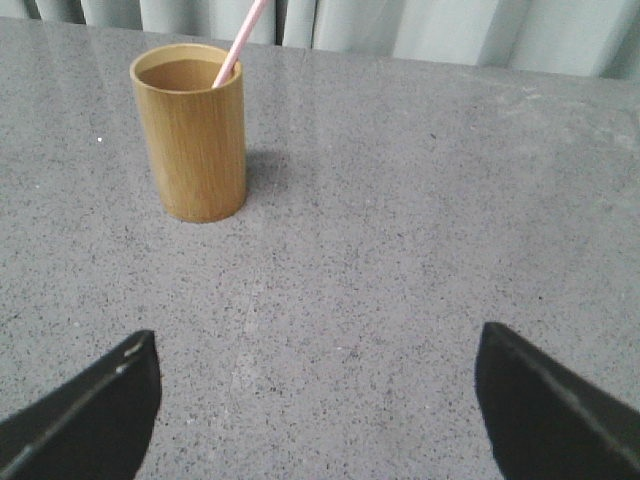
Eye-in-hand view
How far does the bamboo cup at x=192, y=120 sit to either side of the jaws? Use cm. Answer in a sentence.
To be in line with the bamboo cup at x=192, y=120, the fingertips should slide 9.6 cm left.
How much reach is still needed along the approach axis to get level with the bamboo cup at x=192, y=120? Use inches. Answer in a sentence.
Along the gripper's pointing direction, the bamboo cup at x=192, y=120 lies ahead of the fingertips by 10.5 in.
